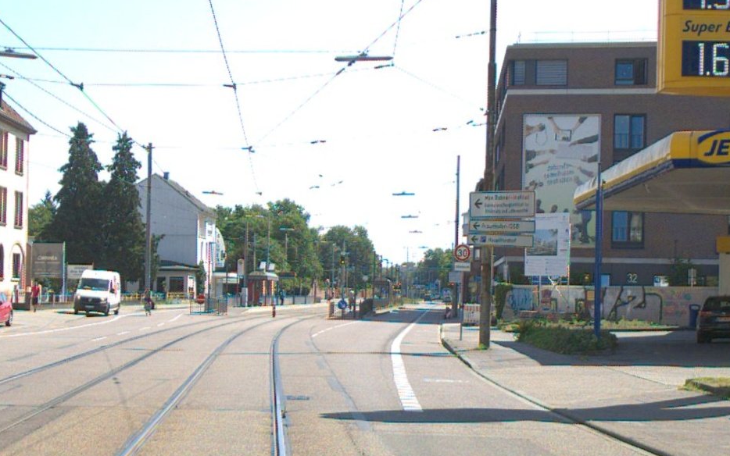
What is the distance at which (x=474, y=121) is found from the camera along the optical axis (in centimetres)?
3913

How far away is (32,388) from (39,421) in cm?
472

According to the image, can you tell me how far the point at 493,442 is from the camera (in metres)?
13.2

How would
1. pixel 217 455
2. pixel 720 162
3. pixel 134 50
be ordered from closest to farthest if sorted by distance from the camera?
pixel 217 455 < pixel 720 162 < pixel 134 50

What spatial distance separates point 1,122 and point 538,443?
69039mm

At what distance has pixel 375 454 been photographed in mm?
11849

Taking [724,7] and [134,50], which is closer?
[724,7]

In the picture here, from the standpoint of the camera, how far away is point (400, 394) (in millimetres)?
19024

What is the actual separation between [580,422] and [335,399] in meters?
3.81

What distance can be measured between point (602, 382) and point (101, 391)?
31.7 ft

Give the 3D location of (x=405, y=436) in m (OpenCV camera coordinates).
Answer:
(0.44, 2.15, 13.59)

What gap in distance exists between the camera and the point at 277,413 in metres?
16.2

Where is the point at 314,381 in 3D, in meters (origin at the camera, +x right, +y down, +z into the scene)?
(-0.88, 2.55, 21.90)

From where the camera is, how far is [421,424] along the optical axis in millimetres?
14795

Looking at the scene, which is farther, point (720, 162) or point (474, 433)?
point (720, 162)

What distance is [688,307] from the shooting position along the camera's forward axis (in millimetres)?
57428

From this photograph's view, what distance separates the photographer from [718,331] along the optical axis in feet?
132

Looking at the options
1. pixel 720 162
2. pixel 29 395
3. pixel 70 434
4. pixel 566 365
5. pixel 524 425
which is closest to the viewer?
pixel 70 434

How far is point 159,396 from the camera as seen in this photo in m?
18.0

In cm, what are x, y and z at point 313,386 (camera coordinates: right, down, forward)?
(-83, 247, 2041)

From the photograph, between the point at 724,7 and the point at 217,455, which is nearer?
the point at 217,455

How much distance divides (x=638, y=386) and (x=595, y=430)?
759 centimetres

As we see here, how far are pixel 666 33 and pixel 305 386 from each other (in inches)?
310
